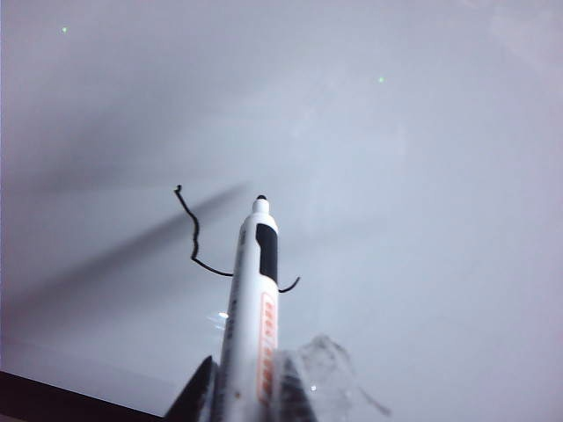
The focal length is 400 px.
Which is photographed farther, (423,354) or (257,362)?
(423,354)

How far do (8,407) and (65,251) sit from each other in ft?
0.813

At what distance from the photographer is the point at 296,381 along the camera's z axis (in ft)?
0.292

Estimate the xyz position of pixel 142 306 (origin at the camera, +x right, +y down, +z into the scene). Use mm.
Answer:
(-104, 70, 290)

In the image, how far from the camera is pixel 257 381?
0.308 feet

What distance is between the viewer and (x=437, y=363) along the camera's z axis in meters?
0.275

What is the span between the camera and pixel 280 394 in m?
0.085

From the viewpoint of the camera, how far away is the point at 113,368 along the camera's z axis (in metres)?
0.354

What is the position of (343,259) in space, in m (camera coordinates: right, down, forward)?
(0.033, 0.029, 0.232)

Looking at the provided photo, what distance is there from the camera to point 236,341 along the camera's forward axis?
0.343 feet

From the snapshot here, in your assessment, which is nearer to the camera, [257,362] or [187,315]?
[257,362]

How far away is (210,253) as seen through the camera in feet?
0.807

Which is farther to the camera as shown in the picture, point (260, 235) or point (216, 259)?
point (216, 259)

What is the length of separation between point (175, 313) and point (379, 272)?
0.493 ft

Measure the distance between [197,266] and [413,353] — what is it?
156mm

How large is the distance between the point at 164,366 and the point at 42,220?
15.9 cm

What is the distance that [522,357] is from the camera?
0.844 ft

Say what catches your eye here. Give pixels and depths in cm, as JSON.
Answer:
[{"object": "marker pen", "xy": [252, 299], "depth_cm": 11.7}]
